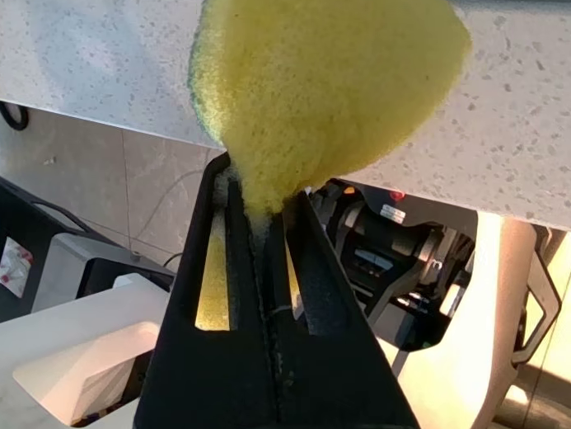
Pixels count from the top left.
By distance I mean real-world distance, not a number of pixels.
The Euclidean distance from point (434, 309) to point (518, 73) measures 881 mm.
Of point (518, 73) and point (434, 309), the shallower in depth is point (518, 73).
From the look of it, point (346, 212) is 1072 mm from the camera.
The range from the camera to point (500, 137) is 278 mm.
